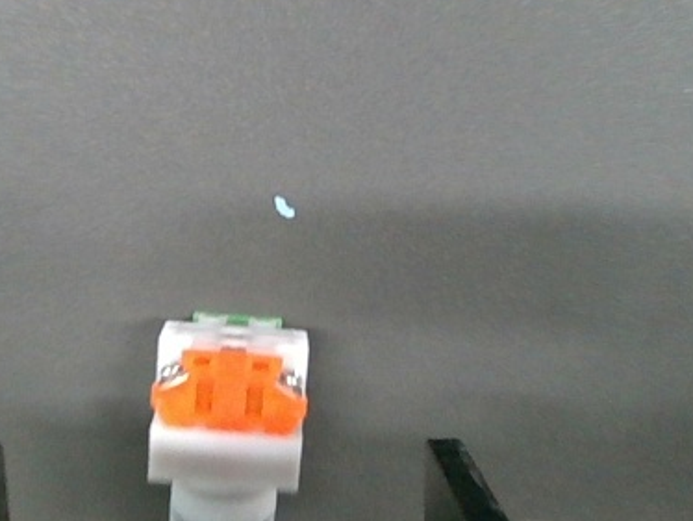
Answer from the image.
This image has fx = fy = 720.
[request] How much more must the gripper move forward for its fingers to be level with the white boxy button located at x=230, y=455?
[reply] 0.9 cm
